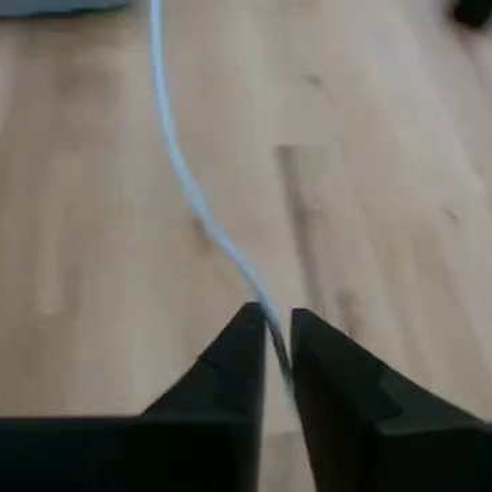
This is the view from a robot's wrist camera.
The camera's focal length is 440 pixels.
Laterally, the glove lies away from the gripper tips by 18 cm right.
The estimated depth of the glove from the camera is 35 cm.
